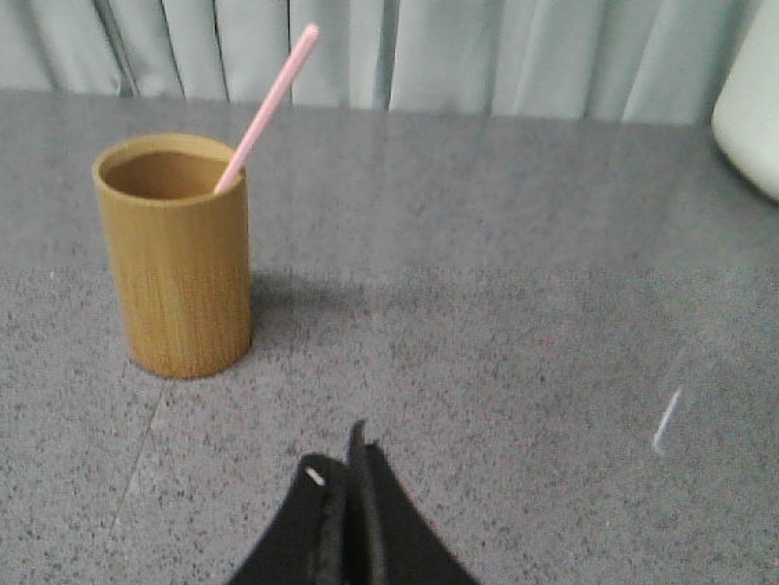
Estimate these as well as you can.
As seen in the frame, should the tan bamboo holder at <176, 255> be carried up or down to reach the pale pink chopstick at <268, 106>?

Up

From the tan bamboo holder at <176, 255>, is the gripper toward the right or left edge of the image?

Right

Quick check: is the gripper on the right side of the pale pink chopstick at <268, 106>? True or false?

True

